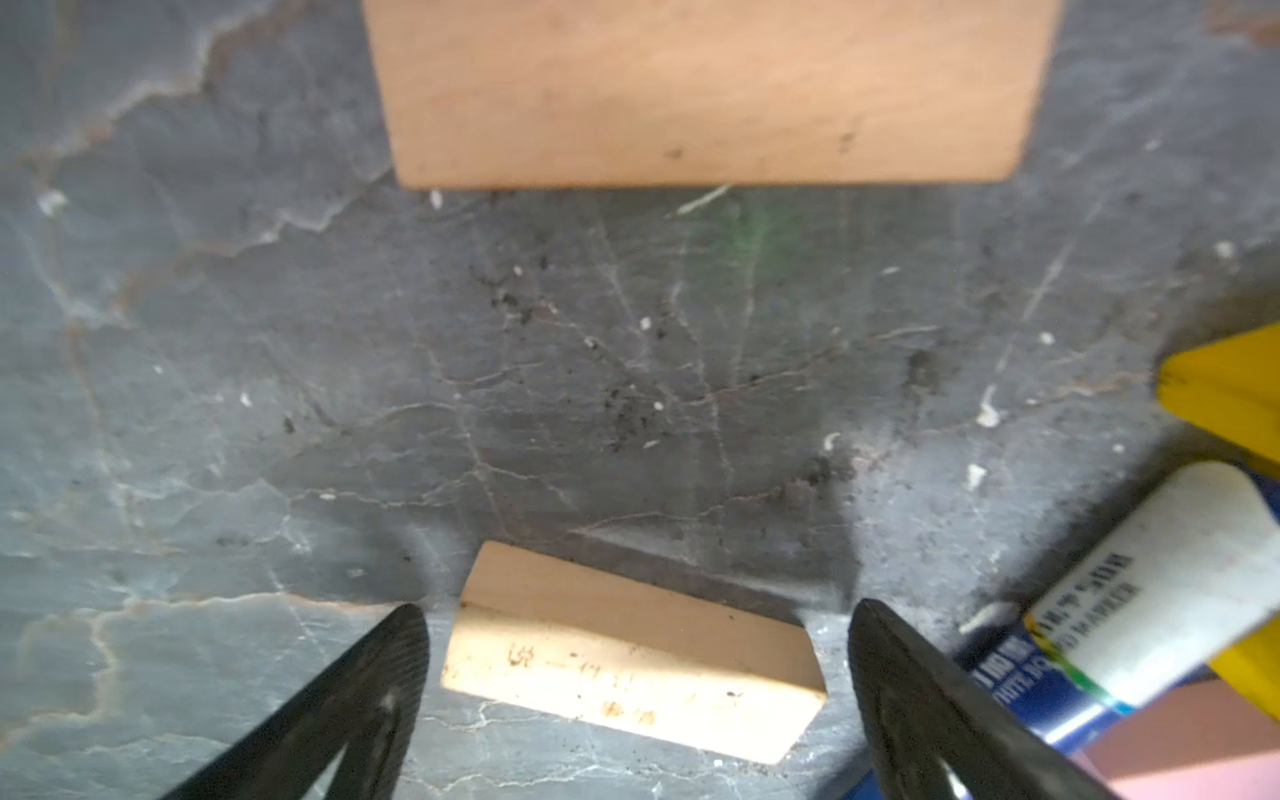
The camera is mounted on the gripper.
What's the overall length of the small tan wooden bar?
Somewhere around 7.6 cm.
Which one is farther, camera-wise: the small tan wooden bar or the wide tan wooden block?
The small tan wooden bar is the farther one.
